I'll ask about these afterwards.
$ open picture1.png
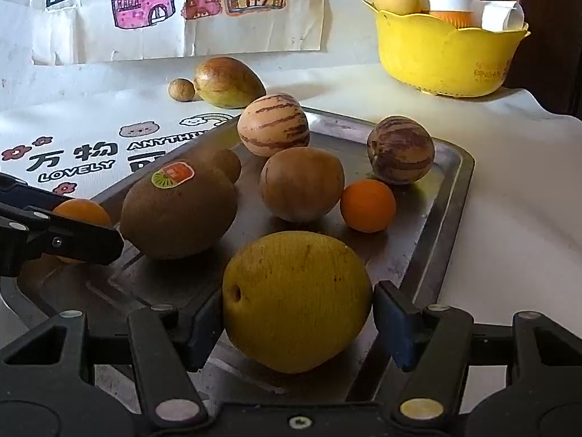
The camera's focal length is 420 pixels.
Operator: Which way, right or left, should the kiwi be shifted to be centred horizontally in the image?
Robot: right
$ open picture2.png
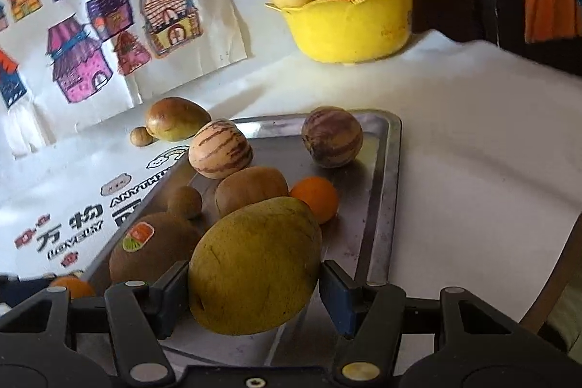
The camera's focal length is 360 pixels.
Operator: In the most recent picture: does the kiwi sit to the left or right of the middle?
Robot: left
